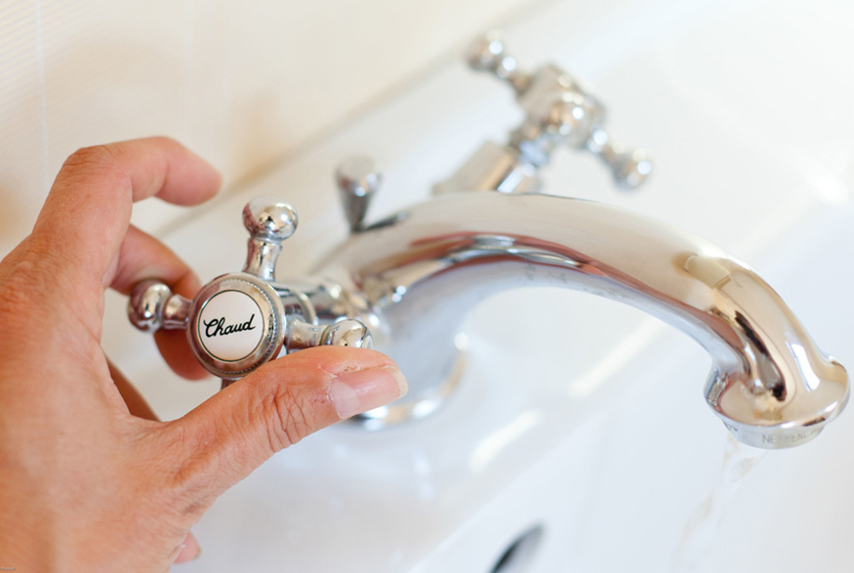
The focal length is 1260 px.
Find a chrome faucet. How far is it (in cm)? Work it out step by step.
Position in the image: (515, 253)
Edge pixels: (140, 287), (842, 370)
Span in pixels = sqrt((842 - 140)**2 + (370 - 287)**2) = 707 px
Physical span ~ 17.5 cm
Distance from the camera = focal length * physical span / span in pixels = 1260 * 17.5 / 707 = 31.2 cm
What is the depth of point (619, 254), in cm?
29.3
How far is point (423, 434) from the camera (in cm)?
38.2
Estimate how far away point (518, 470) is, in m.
0.37
